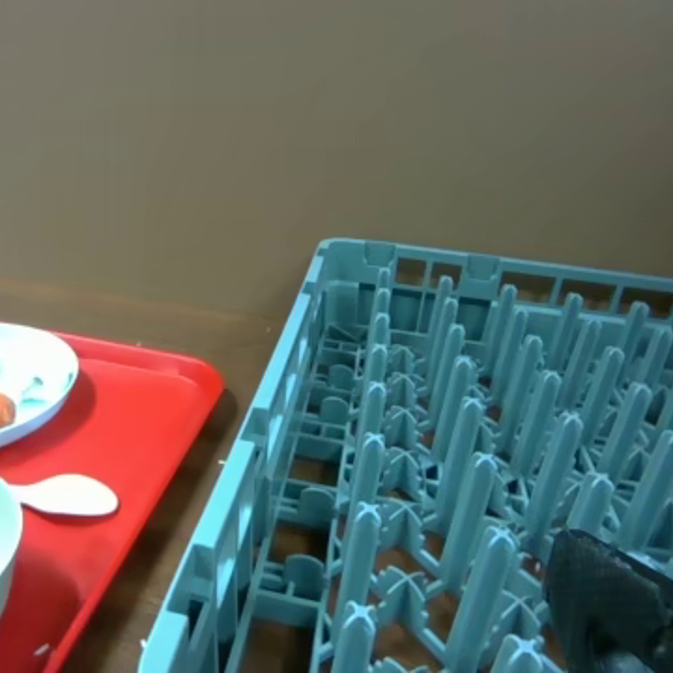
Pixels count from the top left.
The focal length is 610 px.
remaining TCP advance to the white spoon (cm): 22
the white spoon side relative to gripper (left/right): left
